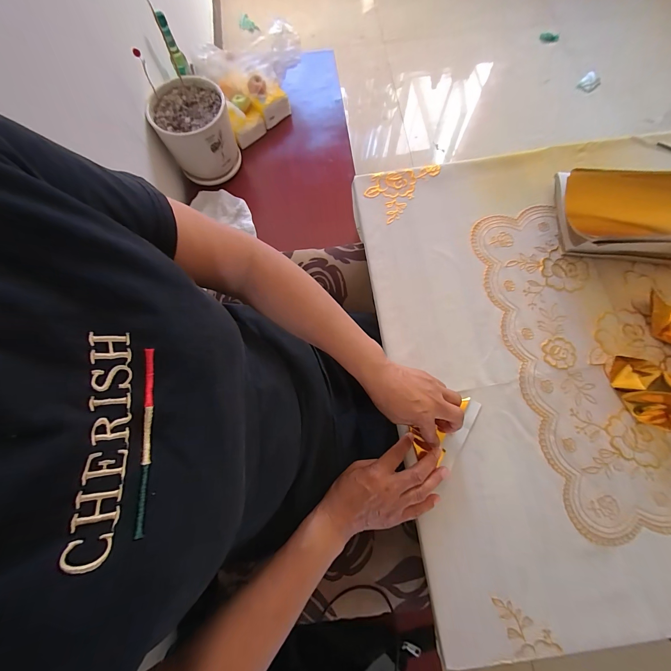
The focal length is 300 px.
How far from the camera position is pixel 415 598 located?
0.478 metres

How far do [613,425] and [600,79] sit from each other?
1427 mm

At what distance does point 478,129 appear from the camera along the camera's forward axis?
1.396 metres

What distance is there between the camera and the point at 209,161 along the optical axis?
708mm

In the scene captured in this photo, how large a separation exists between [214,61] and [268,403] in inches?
38.03

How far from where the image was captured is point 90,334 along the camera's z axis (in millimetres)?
171

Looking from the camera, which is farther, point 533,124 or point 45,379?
point 533,124

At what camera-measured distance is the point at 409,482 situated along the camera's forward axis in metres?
0.349

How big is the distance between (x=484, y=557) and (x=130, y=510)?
40.6 cm

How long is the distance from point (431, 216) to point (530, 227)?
0.158 meters

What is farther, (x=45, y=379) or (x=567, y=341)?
(x=567, y=341)

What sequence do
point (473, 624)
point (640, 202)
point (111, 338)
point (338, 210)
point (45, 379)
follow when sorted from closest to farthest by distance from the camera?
point (45, 379), point (111, 338), point (473, 624), point (640, 202), point (338, 210)

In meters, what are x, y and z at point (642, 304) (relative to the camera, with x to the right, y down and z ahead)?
(0.452, -0.046, 0.439)

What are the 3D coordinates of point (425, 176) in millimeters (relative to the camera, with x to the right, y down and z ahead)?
(155, -273, 511)

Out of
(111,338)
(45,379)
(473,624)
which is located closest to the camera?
(45,379)

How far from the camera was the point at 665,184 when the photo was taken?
41.6 centimetres

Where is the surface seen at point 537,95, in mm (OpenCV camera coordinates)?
(832, -991, 1229)

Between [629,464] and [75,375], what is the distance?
1.935ft

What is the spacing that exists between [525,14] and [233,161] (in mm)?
1393

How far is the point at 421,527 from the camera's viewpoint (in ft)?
1.267

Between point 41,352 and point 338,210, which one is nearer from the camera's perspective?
point 41,352

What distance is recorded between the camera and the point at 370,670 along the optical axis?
0.459 m

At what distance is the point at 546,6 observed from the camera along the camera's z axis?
1.171 m
